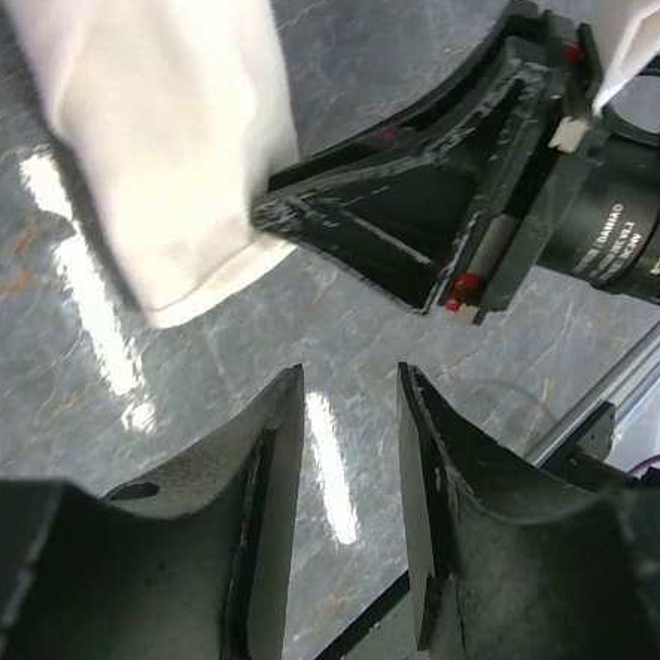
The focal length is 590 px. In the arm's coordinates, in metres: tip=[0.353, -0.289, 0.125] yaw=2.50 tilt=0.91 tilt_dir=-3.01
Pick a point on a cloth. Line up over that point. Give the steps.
Cloth: pixel (149, 43)
Where the gripper would land: (169, 300)
Gap right in the image ≈ 0.000 m
Gap up in the image ≈ 0.090 m
Image right, in the arm's axes = (cos(yaw), sin(yaw)) = (cos(2.50), sin(2.50)) = (-0.801, 0.598)
Image up, in the arm's axes = (-sin(yaw), cos(yaw)) = (-0.598, -0.801)
Move = gap right · image right + gap up · image up = 0.000 · (-0.801, 0.598) + 0.090 · (-0.598, -0.801) = (-0.054, -0.072) m
Target = tip + move = (0.353, -0.289) + (-0.054, -0.072) = (0.299, -0.361) m
Length of the move = √((-0.054)² + (-0.072)²) = 0.090 m
Already lined up (within 0.02 m)? 0.090 ≥ 0.02, so no
